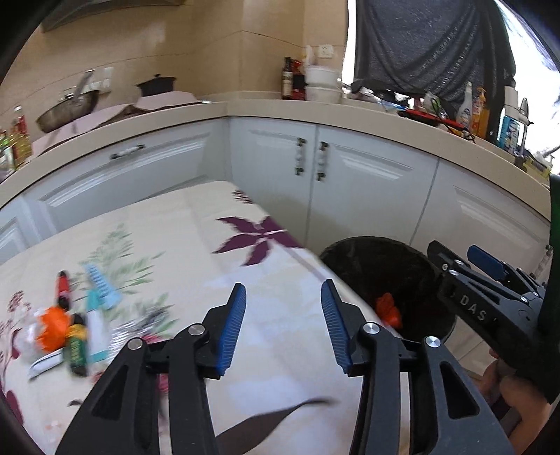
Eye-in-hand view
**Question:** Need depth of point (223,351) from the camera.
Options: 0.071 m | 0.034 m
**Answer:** 0.071 m

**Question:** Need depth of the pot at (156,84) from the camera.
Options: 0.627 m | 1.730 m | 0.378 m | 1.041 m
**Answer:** 0.627 m

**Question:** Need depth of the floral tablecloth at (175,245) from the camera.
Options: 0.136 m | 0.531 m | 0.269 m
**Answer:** 0.269 m

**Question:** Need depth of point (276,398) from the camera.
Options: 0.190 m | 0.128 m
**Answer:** 0.128 m

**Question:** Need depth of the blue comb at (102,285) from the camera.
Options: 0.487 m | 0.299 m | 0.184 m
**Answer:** 0.184 m

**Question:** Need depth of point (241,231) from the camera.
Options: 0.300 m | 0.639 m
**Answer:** 0.300 m

